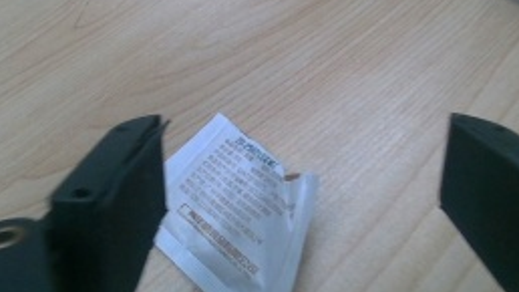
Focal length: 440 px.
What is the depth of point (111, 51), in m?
0.189
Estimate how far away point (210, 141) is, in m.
0.163
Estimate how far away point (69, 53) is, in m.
0.190
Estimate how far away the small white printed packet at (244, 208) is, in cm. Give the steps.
Actual size ≈ 4.9 cm
Opposite edges: (195, 282), (276, 162)
Size in pixels = sqrt((276 - 195)^2 + (282 - 162)^2) = 145 px
Distance from the camera = focal length * actual size / size in pixels = 440 * 4.9 / 145 = 14.9 cm
